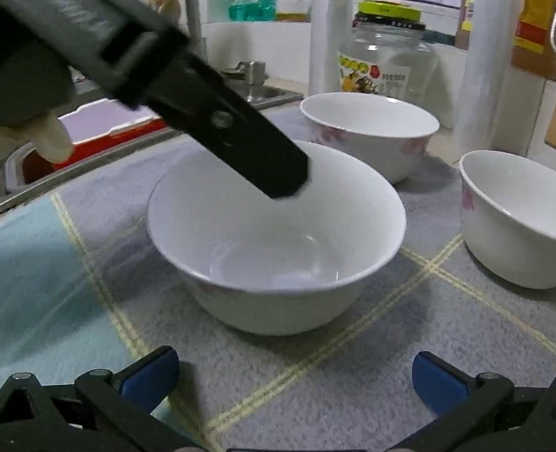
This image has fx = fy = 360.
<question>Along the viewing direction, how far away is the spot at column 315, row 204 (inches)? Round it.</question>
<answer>Approximately 8 inches</answer>
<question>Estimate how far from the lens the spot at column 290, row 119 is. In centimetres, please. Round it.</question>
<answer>Approximately 41 centimetres</answer>
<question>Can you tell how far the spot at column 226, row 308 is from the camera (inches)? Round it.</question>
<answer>Approximately 5 inches</answer>
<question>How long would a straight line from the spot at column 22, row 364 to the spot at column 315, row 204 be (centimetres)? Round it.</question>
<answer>Approximately 18 centimetres</answer>
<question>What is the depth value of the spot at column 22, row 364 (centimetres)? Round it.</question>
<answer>Approximately 14 centimetres</answer>
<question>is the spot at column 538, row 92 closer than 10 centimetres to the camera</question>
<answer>Nope</answer>
